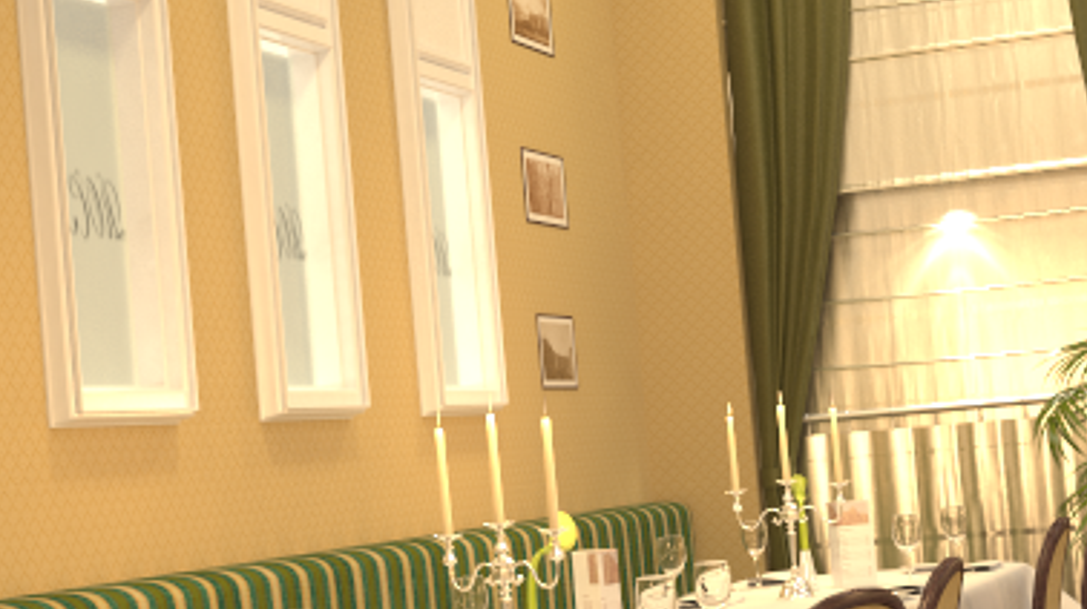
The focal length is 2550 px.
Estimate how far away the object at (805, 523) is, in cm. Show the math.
Edge pixels: (805, 478), (808, 589)
True size ≈ 36.1 cm
Size in pixels = √((808 - 805)² + (589 - 478)²) = 111 px
Depth = focal length × true size / size in pixels = 2550 × 36.1 / 111 = 829.3 cm
